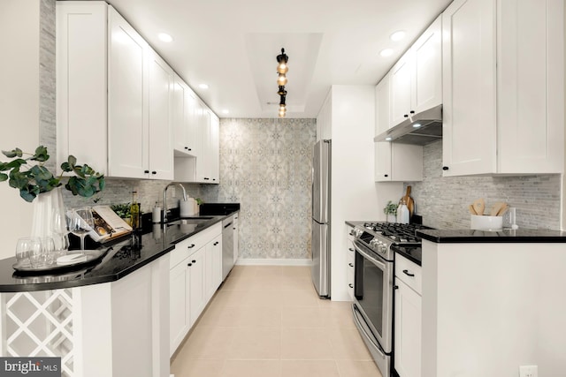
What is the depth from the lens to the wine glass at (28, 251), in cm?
119.2
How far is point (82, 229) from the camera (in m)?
1.450
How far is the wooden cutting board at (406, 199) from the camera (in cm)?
286.4
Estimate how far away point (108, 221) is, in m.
1.919
